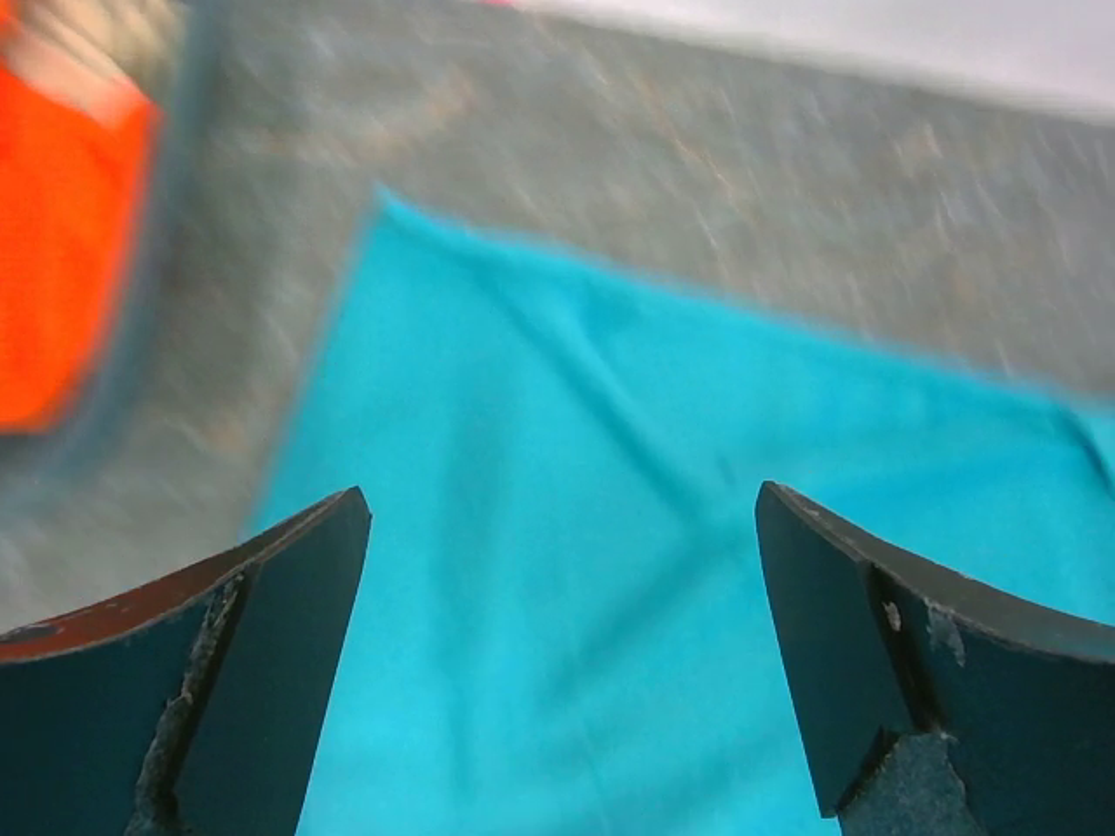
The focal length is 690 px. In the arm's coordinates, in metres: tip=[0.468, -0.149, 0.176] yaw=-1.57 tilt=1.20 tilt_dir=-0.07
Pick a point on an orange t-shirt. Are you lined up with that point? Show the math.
Orange t-shirt: pixel (72, 169)
Spot straight below the gripper: (504, 575)
Offset right in the image ≈ -0.173 m
Offset up in the image ≈ 0.143 m
Image right, in the arm's axes = (cos(yaw), sin(yaw)) = (cos(-1.57), sin(-1.57)) = (0.001, -1.000)
Image up, in the arm's axes = (-sin(yaw), cos(yaw)) = (1.000, 0.001)
Move = offset right × image right + offset up × image up = -0.173 × (0.001, -1.000) + 0.143 × (1.000, 0.001) = (0.143, 0.173) m
New position = tip + move = (0.468, -0.149) + (0.143, 0.173) = (0.611, 0.024) m
Distance to move = √(0.143² + 0.173²) = 0.224 m
Lined up (within 0.02 m)? 0.224 ≥ 0.02, so no
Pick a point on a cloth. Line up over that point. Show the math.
Cloth: pixel (560, 431)
Spot straight below the gripper: (504, 575)
Offset right in the image ≈ 0.024 m
Offset up in the image ≈ 0.067 m
Image right, in the arm's axes = (cos(yaw), sin(yaw)) = (cos(-1.57), sin(-1.57)) = (0.001, -1.000)
Image up, in the arm's axes = (-sin(yaw), cos(yaw)) = (1.000, 0.001)
Move = offset right × image right + offset up × image up = 0.024 × (0.001, -1.000) + 0.067 × (1.000, 0.001) = (0.067, -0.024) m
New position = tip + move = (0.468, -0.149) + (0.067, -0.024) = (0.535, -0.173) m
Distance to move = √(0.067² + (-0.024)²) = 0.071 m
Lined up to begin with (within 0.02 m)? 0.071 ≥ 0.02, so no
